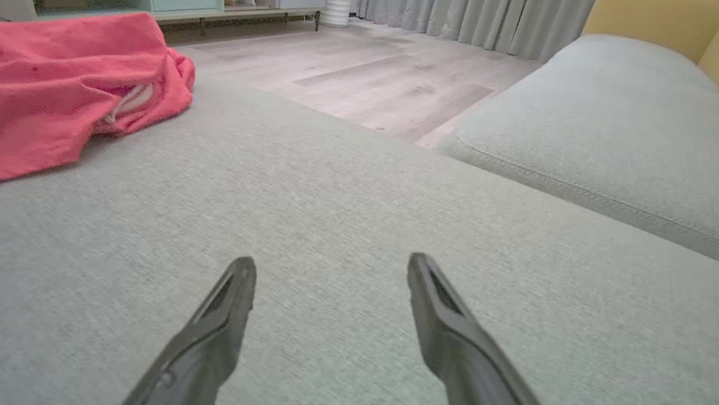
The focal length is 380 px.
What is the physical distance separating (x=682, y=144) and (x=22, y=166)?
2.602 feet

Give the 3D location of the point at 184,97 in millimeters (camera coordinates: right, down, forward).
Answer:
(-180, -108, 382)

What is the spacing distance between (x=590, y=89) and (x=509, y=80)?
6.169 ft

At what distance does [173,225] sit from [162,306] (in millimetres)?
64

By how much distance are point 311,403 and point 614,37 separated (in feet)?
8.034

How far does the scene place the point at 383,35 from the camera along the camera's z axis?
334.4cm

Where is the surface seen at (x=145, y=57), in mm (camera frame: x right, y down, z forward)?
(-195, -133, 338)

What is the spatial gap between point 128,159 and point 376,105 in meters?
1.549

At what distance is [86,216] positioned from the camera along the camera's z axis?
220 millimetres

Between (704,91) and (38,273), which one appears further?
(704,91)

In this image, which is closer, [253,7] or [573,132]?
[573,132]

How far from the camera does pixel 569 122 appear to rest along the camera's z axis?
60.3cm

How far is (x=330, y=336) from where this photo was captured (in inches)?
6.75

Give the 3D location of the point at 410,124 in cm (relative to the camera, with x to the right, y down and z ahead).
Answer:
(20.5, -31.9, 161.1)

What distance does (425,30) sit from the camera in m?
3.791

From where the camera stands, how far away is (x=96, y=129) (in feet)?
0.949

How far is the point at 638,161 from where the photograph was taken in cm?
52.0

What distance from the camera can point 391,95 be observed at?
1.934 metres

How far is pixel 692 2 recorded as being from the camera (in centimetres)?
212.0

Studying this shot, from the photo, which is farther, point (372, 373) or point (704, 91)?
point (704, 91)

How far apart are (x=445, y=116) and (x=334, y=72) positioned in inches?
28.48

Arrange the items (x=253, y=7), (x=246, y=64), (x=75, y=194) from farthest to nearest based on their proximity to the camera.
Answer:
(x=253, y=7) → (x=246, y=64) → (x=75, y=194)

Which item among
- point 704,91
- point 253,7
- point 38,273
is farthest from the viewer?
point 253,7
